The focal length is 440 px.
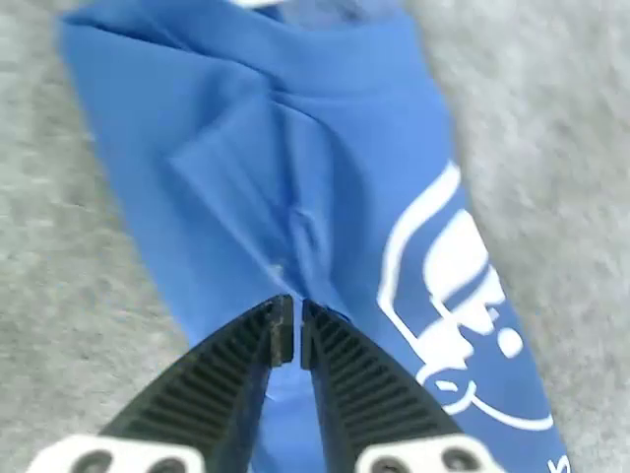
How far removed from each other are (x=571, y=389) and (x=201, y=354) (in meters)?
0.184

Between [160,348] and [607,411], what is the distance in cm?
21.1

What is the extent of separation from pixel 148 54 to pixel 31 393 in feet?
0.503

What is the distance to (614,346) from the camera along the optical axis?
0.662 feet

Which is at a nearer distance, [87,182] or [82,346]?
[87,182]

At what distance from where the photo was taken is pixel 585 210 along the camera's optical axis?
0.587ft

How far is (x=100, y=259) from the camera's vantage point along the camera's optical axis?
17.4cm

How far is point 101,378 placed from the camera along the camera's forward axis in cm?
19.2

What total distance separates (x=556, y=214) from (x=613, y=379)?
3.62 inches

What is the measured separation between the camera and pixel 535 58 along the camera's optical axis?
159 mm

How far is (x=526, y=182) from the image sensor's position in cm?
17.4

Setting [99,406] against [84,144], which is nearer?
[84,144]

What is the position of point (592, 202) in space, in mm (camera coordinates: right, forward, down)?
(107, 178, -14)

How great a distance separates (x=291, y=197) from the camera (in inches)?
6.25

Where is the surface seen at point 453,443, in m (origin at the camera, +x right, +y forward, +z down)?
(0.022, 0.076, 0.035)

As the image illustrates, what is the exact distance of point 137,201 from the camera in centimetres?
15.8

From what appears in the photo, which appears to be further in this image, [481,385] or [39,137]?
[481,385]

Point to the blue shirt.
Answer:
(246,177)
